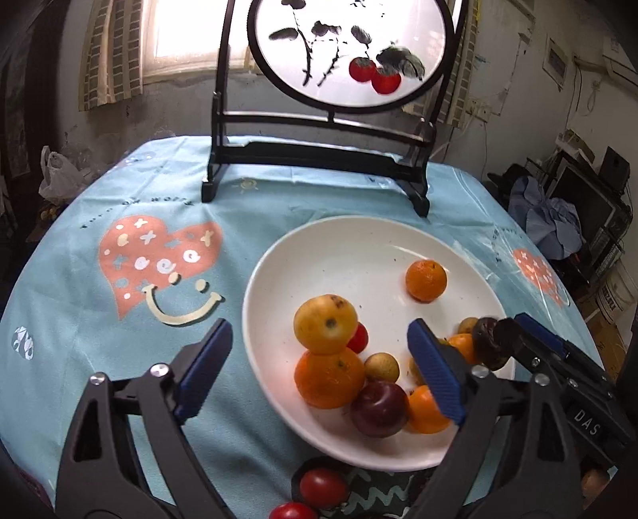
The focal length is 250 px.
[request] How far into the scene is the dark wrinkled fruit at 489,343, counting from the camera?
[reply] 13.8 cm
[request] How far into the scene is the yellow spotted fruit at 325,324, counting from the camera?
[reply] 13.3 cm
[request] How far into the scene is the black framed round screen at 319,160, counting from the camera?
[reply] 37.5 cm
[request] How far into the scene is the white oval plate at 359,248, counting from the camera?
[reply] 27.2 cm
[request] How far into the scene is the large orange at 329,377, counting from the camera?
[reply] 13.2 cm
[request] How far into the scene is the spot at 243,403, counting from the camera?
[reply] 14.4 cm
